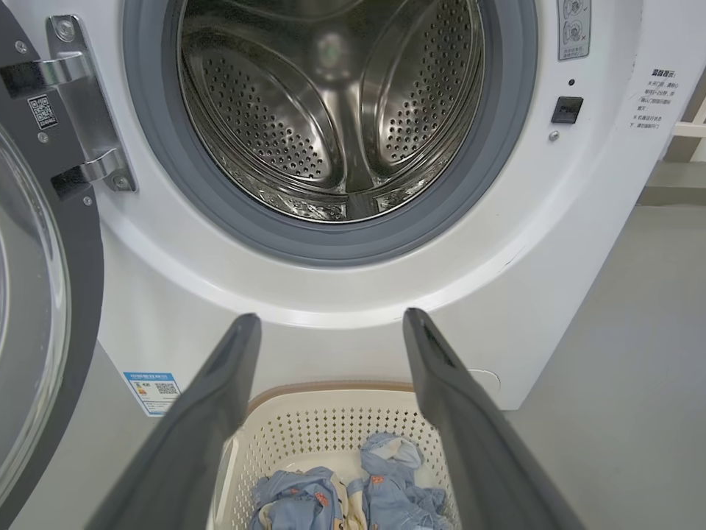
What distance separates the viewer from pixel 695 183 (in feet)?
3.81

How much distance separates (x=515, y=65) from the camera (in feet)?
0.91

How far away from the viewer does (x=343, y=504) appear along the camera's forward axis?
40.9 centimetres

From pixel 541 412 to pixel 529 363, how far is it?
145 mm

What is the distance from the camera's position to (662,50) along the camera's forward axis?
0.26m

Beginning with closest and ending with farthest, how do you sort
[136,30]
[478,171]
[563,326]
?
[136,30] < [478,171] < [563,326]

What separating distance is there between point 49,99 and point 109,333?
0.902 ft

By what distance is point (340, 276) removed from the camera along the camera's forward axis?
1.306 ft

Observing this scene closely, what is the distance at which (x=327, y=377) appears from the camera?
47.4 cm

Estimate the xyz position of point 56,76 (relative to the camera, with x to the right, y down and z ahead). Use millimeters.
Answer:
(-203, -130, 233)

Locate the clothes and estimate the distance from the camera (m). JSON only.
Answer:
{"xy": [343, 500], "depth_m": 0.413}

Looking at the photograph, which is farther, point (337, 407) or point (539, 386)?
point (539, 386)

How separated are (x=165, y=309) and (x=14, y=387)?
0.572ft

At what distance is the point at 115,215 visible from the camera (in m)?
0.32

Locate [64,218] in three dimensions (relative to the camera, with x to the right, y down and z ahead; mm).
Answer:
(-204, -32, 246)

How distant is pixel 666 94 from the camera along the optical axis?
28.1 centimetres

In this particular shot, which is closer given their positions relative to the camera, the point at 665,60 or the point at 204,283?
the point at 665,60

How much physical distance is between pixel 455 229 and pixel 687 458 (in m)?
0.51
